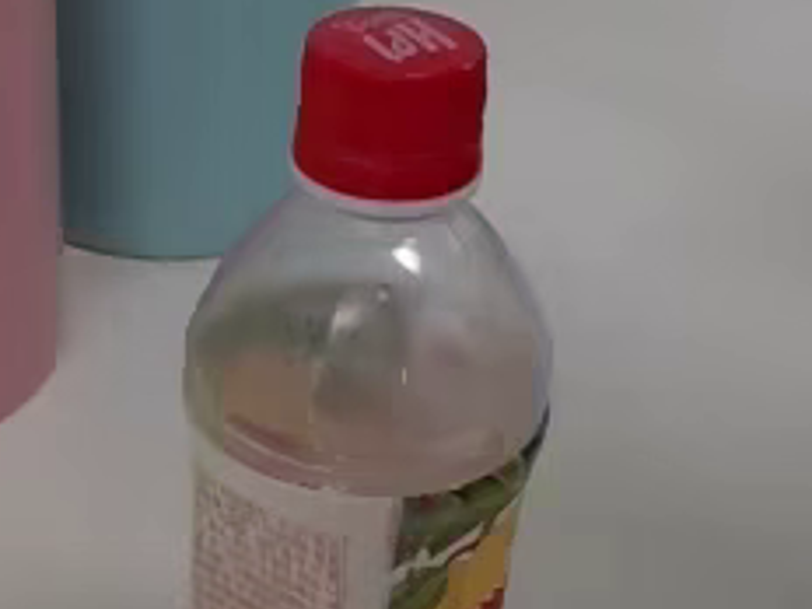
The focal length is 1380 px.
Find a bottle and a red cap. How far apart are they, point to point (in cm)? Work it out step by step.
Bottle: pixel (369, 404), depth ≈ 22.6 cm
Red cap: pixel (372, 103), depth ≈ 21.3 cm
Gap in the image plane ≈ 4.8 cm
Depth gap = 22.6 − 21.3 = 1.3 cm
Total distance = √(gap in the image plane² + depth gap²) = √(4.8² + 1.3²) = 5.0 cm
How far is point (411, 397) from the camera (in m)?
0.226
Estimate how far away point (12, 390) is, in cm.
46.0
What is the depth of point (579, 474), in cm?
45.0
